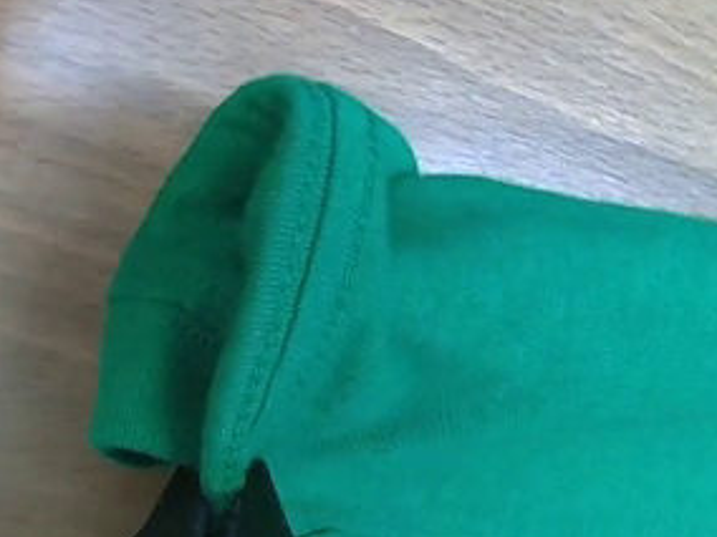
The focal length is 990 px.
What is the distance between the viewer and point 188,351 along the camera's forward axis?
147 millimetres

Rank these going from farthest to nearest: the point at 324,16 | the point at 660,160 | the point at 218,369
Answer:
the point at 660,160 → the point at 324,16 → the point at 218,369

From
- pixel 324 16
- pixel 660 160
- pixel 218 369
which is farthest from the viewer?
pixel 660 160

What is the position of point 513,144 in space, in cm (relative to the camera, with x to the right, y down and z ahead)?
(2.6, -2.1, 17.6)

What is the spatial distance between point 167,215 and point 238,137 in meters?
0.016

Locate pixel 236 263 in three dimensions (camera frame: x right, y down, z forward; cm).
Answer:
(-1.9, -0.1, 15.2)

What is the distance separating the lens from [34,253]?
0.152 m

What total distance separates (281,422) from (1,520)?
4.9 cm

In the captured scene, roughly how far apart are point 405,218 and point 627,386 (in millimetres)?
52

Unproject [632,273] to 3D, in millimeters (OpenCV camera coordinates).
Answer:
(47, 1, 177)

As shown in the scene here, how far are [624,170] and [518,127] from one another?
0.022 meters

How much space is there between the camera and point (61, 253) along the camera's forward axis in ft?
0.504

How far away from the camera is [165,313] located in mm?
148

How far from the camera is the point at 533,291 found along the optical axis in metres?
0.170

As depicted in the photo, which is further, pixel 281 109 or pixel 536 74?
pixel 536 74

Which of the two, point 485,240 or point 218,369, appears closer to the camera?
point 218,369

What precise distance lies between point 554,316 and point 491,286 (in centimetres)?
1.3

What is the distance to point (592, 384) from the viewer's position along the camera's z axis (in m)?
0.178

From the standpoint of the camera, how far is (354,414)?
0.541ft

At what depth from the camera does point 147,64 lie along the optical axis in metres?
0.155

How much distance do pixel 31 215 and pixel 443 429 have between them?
0.077 meters

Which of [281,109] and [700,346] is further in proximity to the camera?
[700,346]

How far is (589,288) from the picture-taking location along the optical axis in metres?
0.174
